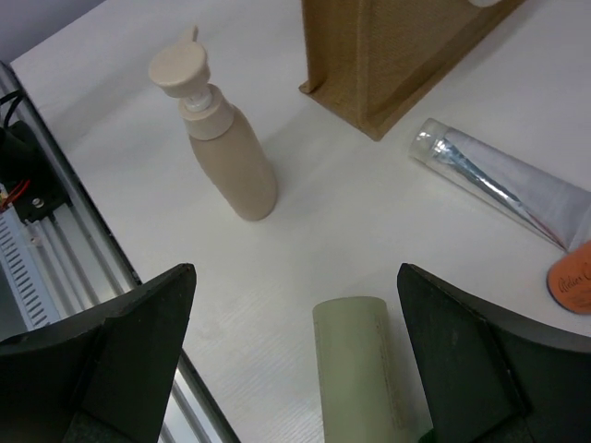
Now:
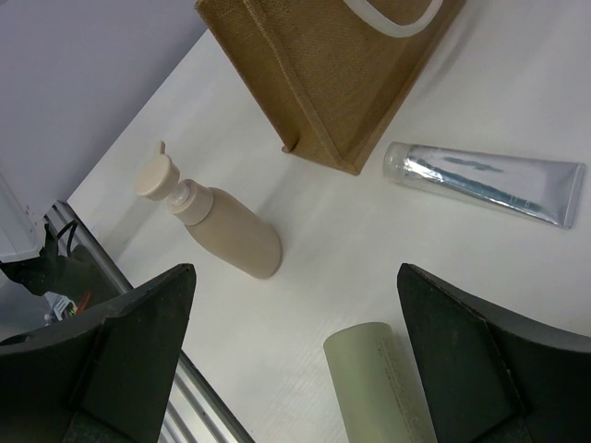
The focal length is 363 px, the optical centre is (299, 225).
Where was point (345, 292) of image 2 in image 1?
[339, 258]
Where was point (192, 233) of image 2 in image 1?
[195, 149]
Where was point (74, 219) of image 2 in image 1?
[19, 89]
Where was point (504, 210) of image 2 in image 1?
[519, 221]
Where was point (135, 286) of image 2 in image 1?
[90, 189]
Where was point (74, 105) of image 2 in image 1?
out of view
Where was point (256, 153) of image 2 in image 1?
[267, 82]
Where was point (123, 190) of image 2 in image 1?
[92, 74]
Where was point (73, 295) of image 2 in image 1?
[5, 179]
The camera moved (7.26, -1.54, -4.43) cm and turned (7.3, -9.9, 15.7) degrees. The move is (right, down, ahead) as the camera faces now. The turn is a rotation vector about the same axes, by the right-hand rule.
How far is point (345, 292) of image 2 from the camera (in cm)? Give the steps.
Match in image 1: (339, 258)
Lens distortion: small
Without the rotation = (339, 258) rotated by (-7.3, 9.9, -15.7) degrees = (420, 285)
Shift in x = 420 − 345 = 75 px
Pixels from centre = 420 − 299 = 121 px
Depth = (focal length × move right − pixels from centre × move ahead) / shift = (363 × 7.26 − 121 × (-4.43)) / 75 = (2635.38 − (-536.03)) / 75 = 3171.41 / 75 = 42.3 cm
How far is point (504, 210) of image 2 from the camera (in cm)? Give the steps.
Match in image 1: (519, 221)
Lens distortion: small
Without the rotation = (519, 221) rotated by (-7.3, 9.9, -15.7) degrees = (609, 193)
Shift in x = 609 − 504 = 105 px
Pixels from centre = 609 − 299 = 310 px
Depth = (focal length × move right − pixels from centre × move ahead) / shift = (363 × 7.26 − 310 × (-4.43)) / 105 = (2635.38 − (-1373.3)) / 105 = 4008.68 / 105 = 38.2 cm
